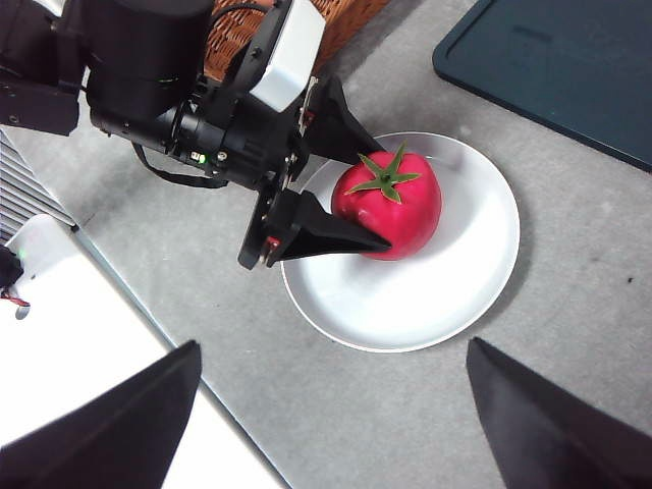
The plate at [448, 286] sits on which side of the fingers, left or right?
It's right for the plate at [448, 286].

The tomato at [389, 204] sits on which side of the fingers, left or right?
It's right for the tomato at [389, 204].

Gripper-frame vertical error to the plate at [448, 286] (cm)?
Go 8.0cm down.

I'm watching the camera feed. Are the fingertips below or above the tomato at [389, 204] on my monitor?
In the image, the fingertips are below the tomato at [389, 204].

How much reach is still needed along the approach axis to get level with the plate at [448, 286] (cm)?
19.8cm ahead.

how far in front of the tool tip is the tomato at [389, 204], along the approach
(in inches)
7.4in or so.

